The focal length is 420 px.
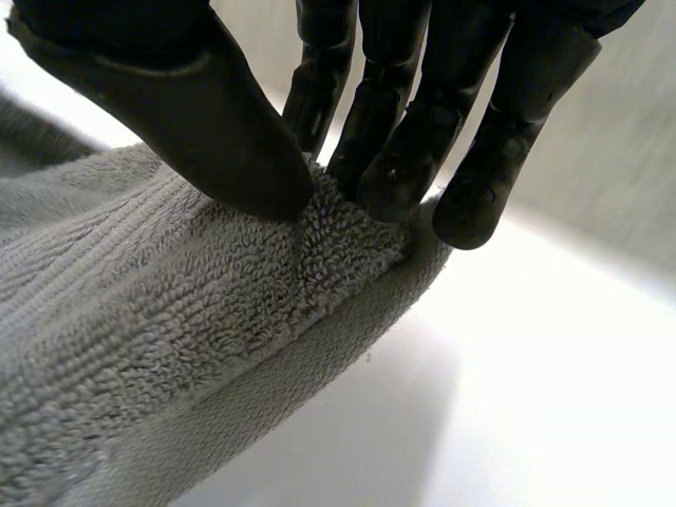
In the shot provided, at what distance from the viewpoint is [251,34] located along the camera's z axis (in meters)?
0.62

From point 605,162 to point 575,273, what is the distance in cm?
13.0

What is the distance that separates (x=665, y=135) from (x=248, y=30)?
0.56m

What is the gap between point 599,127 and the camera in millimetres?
460

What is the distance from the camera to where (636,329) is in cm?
41.9

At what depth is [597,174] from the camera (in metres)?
0.48

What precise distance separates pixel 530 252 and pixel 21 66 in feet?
2.25

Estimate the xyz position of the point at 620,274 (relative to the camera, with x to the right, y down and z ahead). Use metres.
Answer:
(0.348, 0.029, 0.501)

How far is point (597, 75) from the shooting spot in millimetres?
444

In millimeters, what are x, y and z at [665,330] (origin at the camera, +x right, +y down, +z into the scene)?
(349, 84, 433)

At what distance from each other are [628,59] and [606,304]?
10.11 inches

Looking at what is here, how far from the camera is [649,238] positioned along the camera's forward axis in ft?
1.55

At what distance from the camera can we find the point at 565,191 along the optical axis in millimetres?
498

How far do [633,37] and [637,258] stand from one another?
0.24 m

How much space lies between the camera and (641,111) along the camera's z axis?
43.7 centimetres

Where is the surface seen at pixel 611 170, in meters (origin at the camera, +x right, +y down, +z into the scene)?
(0.315, -0.090, 0.469)

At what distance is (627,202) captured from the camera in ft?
1.55
